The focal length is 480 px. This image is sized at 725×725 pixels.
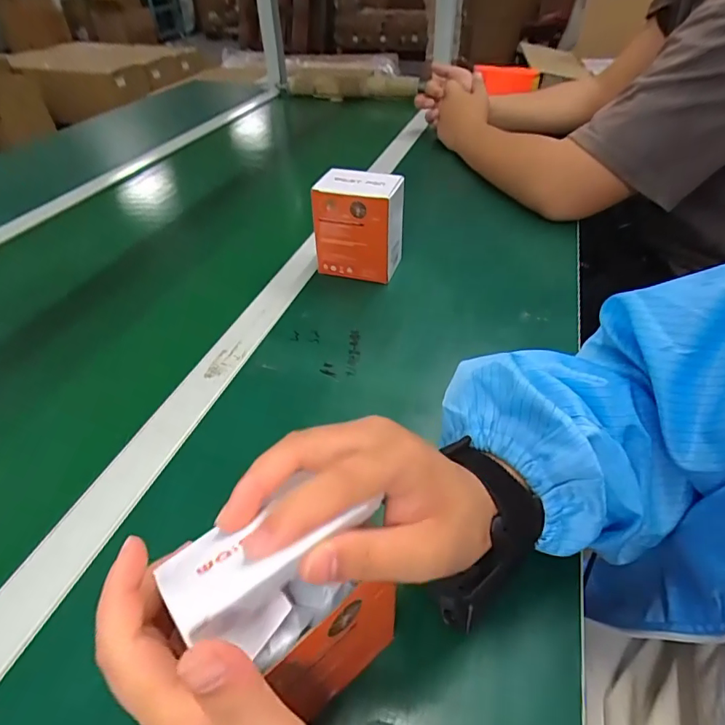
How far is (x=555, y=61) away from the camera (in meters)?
1.35

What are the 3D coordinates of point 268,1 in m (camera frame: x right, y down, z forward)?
(-0.254, -0.970, 1.274)

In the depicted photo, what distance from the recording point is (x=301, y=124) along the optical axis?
1.31m

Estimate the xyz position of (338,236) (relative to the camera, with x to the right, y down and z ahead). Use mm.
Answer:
(-27, -141, 528)

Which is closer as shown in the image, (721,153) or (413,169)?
(721,153)

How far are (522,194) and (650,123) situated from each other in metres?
0.30

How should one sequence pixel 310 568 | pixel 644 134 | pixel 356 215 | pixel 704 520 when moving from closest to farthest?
pixel 310 568 → pixel 704 520 → pixel 356 215 → pixel 644 134

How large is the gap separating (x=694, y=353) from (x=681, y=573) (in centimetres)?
13.7

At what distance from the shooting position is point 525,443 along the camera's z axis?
255 millimetres

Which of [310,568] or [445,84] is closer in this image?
[310,568]

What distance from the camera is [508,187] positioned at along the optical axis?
0.85 meters

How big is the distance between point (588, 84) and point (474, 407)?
88.2 cm

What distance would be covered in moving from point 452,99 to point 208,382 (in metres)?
0.73

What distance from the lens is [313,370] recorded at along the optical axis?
0.44 m

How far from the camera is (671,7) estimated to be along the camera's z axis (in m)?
0.73

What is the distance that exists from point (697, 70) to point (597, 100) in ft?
1.56

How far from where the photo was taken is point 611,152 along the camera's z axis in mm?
592

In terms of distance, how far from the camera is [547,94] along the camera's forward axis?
882 millimetres

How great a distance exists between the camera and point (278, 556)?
0.563ft

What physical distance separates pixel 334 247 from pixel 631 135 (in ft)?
1.25

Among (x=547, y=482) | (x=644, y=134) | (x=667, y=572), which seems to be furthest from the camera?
(x=644, y=134)

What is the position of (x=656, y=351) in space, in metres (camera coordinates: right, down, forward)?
(0.168, -0.007, 0.272)
